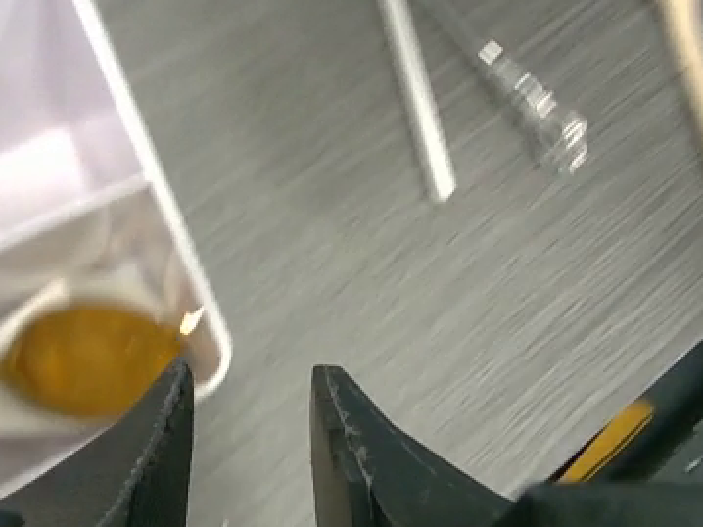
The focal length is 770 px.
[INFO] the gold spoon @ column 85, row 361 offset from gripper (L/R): 49 millimetres left
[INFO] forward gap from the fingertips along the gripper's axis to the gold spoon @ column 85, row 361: 39 millimetres
